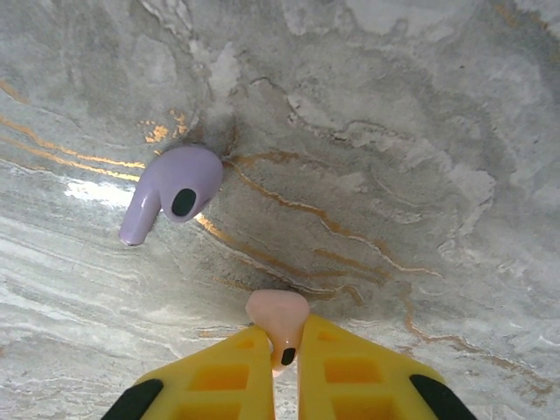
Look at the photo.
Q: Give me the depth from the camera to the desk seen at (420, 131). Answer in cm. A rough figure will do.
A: 7 centimeters
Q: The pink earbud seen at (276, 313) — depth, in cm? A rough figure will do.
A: 9 centimeters
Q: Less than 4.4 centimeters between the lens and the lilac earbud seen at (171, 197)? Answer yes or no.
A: no
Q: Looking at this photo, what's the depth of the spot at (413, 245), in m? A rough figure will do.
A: 0.09 meters
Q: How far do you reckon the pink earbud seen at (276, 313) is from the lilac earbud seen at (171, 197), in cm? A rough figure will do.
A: 4 centimeters
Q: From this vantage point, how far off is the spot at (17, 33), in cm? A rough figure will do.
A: 6 centimeters
